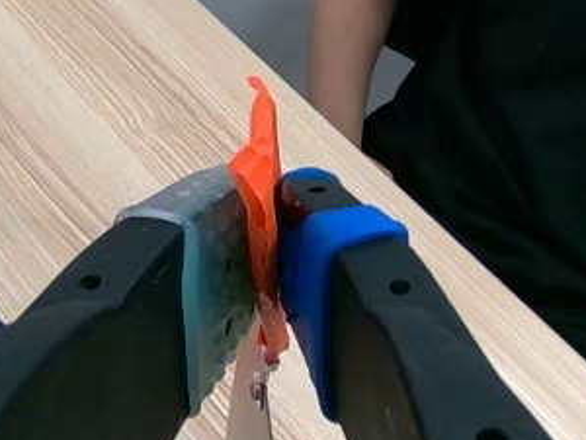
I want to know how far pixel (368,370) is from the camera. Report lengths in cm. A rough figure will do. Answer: 9 cm
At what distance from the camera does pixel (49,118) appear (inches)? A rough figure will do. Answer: 21 in
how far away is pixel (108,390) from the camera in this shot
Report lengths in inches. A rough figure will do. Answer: 3 in
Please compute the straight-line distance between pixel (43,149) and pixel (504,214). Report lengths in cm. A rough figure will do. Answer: 41 cm
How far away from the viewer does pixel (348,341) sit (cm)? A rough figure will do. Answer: 10 cm
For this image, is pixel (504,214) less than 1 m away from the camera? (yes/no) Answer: Yes
